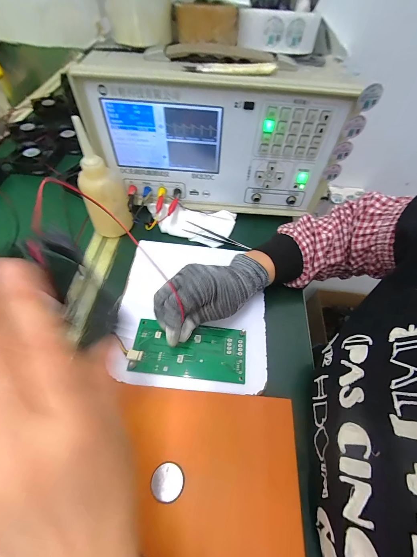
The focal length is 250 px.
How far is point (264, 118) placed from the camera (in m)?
0.327

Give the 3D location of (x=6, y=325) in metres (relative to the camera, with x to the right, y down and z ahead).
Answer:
(-0.091, 0.021, 0.111)

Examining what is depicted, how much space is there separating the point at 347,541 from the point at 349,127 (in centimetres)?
41.3

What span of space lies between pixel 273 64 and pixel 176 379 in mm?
393

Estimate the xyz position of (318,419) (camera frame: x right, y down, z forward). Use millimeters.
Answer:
(108, 139, 236)

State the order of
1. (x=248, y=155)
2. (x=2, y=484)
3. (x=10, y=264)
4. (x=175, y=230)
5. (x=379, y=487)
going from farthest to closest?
(x=175, y=230) > (x=248, y=155) > (x=379, y=487) > (x=10, y=264) > (x=2, y=484)

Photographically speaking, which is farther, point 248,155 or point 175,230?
point 175,230

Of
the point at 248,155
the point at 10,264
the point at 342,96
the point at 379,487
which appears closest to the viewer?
the point at 10,264

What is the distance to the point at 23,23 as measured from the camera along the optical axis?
42.9 cm

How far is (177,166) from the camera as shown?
389 mm

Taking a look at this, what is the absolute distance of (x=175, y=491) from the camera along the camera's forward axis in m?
0.215

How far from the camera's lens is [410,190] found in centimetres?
59.3

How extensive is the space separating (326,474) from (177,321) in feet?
0.621

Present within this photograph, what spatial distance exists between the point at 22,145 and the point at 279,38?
520 mm

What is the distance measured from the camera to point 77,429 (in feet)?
0.362

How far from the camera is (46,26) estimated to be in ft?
1.404

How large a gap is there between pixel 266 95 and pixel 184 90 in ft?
0.321

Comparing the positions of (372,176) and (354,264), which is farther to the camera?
(372,176)

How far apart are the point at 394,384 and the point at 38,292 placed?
0.805 ft

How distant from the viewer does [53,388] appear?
108 mm

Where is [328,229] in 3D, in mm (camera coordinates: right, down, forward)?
(161, -64, 332)

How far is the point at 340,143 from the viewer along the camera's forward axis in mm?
337

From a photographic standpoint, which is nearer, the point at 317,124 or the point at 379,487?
the point at 379,487
